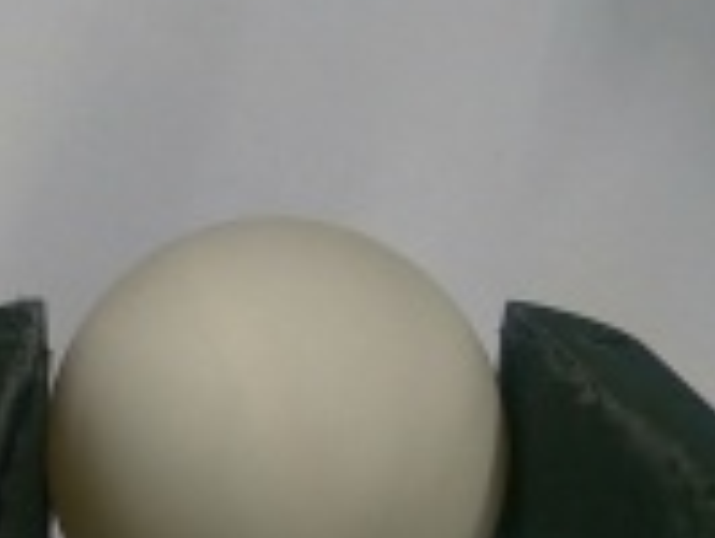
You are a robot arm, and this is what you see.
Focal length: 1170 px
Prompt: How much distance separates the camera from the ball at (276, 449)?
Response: Looks like 7.9 centimeters.

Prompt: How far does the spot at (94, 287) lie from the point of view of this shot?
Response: 35.6 centimeters from the camera.

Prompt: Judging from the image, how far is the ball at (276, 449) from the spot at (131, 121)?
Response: My estimate is 31.2 centimeters.

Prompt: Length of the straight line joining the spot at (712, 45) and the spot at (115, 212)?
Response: 18.4 centimeters

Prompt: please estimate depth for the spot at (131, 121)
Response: About 37.7 centimeters from the camera.

